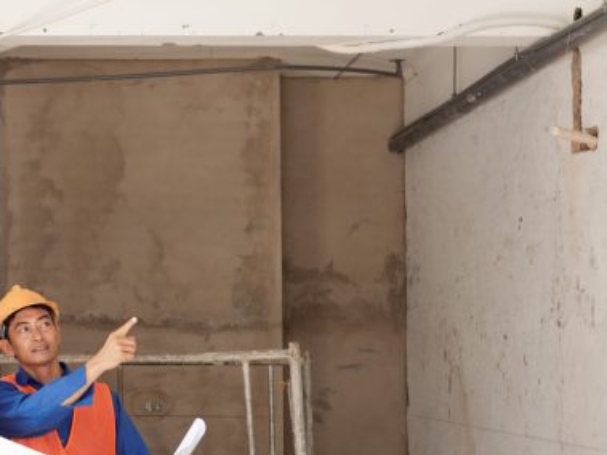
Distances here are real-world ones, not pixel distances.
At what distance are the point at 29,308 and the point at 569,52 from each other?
2952 millimetres

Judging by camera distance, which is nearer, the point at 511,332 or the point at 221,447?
the point at 511,332

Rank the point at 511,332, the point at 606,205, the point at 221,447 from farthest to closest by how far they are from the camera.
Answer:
the point at 221,447 > the point at 511,332 > the point at 606,205

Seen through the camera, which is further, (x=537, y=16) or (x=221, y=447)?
(x=221, y=447)

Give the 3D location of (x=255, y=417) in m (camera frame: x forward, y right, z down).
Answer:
(8.42, -0.31, 1.21)

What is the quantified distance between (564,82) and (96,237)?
11.8 ft

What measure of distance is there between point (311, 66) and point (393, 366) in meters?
2.16

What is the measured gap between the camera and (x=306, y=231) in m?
9.29

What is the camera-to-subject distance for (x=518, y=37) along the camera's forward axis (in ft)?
19.8

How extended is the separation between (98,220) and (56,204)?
29 centimetres

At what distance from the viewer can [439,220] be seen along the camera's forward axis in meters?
8.37

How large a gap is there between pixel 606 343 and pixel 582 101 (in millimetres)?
1062

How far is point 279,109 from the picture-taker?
8840mm

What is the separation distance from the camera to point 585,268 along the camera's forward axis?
18.9 feet

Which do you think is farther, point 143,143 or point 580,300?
point 143,143

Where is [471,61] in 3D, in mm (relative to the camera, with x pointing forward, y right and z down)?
(7546, 953, -941)

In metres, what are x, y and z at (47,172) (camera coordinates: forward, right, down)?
(8.45, -1.65, -0.36)

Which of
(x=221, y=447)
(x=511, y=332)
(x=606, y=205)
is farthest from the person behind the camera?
(x=221, y=447)

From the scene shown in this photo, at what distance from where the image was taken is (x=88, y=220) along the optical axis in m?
8.48

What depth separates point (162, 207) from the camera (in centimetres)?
857

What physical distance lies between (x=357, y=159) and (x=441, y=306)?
1.52 metres

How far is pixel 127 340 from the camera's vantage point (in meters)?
3.52

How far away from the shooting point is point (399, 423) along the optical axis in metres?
9.26
